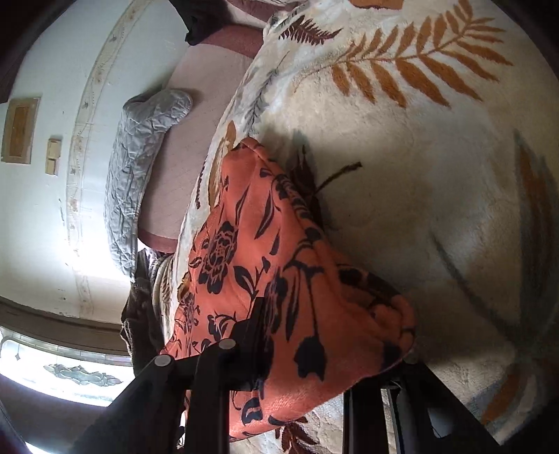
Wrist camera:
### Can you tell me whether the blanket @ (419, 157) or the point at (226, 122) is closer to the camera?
The blanket @ (419, 157), it seems.

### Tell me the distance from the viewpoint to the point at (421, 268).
It's roughly 7.4cm from the lens.

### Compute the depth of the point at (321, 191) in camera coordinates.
Close to 13.2cm.

